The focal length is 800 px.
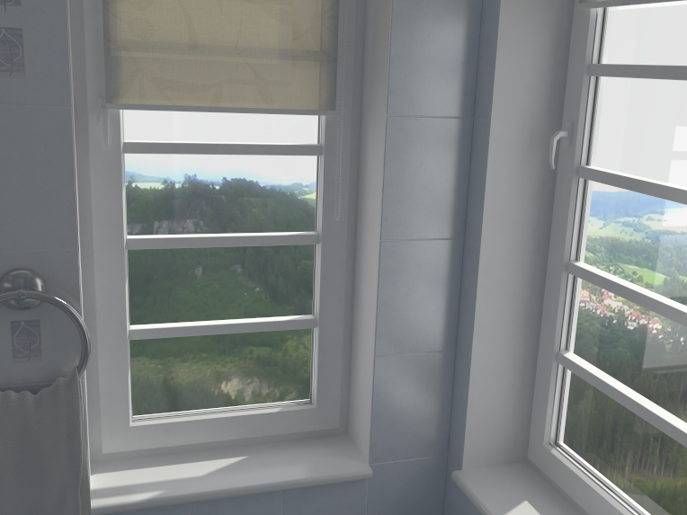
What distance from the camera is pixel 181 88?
208cm

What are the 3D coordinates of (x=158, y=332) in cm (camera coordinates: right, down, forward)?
(-51, 21, 224)

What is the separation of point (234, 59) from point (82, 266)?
68 cm

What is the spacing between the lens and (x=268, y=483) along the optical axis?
7.18 ft

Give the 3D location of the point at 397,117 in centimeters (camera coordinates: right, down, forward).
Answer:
(14, -37, 208)

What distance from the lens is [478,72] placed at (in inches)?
83.1

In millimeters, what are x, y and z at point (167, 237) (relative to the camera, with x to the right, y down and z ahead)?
(-474, -53, 2185)

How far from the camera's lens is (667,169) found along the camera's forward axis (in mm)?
1716

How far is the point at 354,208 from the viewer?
233 centimetres

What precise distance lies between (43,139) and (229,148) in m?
0.49

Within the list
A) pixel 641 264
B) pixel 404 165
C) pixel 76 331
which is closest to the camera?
pixel 641 264

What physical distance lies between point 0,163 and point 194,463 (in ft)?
3.21

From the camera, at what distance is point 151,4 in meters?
2.01

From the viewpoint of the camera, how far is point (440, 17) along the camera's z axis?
6.74ft

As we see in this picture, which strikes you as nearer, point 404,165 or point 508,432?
point 404,165

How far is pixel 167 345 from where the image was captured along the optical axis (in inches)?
89.0

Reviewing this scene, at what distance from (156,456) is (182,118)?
97 centimetres

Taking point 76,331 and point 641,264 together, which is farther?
point 76,331

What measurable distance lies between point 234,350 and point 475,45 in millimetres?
1085

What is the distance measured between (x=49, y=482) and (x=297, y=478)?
2.10ft

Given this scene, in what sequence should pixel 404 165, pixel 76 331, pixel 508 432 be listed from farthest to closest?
1. pixel 508 432
2. pixel 404 165
3. pixel 76 331

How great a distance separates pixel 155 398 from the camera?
2286 mm

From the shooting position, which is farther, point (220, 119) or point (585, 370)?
point (220, 119)
